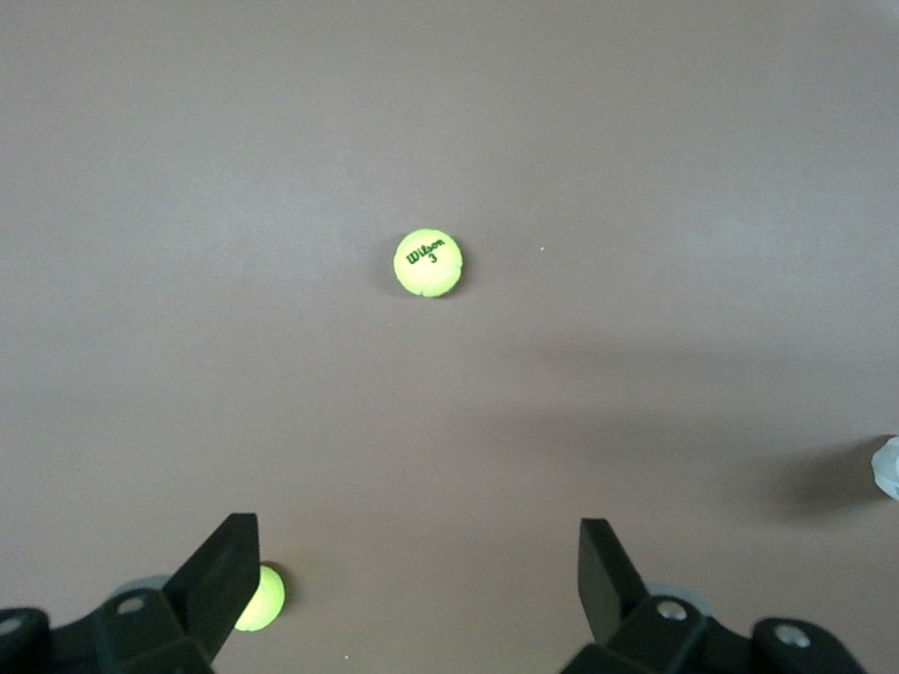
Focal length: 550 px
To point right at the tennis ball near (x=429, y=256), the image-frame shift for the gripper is up.
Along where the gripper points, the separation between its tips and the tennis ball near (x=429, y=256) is 379 mm.
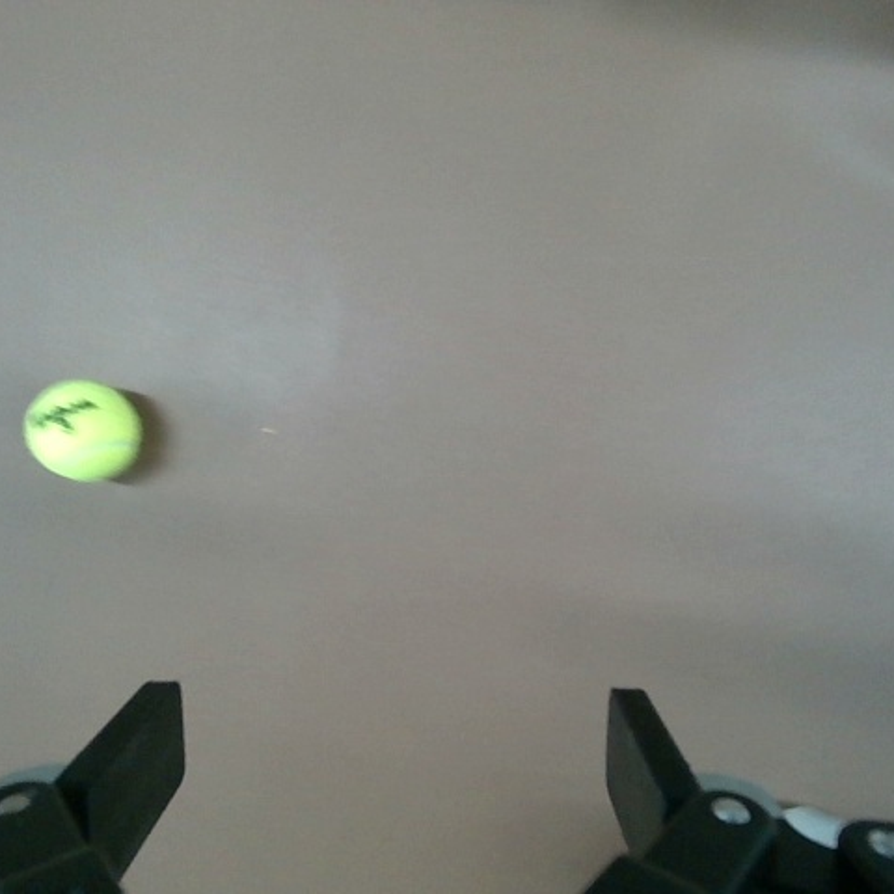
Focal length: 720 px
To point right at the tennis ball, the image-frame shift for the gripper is up.
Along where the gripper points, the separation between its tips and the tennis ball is 314 mm.
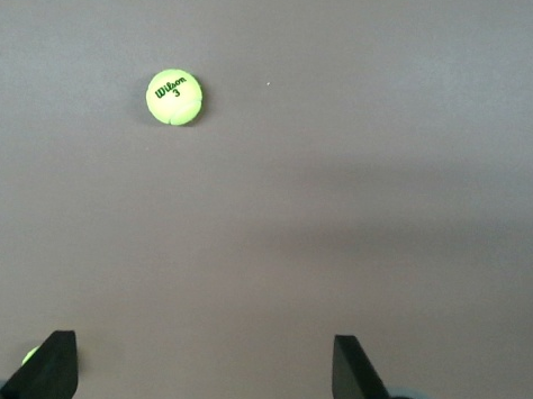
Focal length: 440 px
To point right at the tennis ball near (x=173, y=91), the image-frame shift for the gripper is up.
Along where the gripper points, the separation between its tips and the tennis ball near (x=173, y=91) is 370 mm.
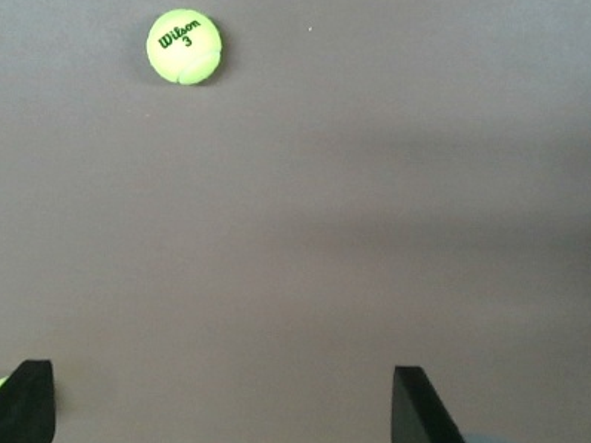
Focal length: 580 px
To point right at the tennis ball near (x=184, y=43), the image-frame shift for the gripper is up.
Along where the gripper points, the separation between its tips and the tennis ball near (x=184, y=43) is 362 mm.
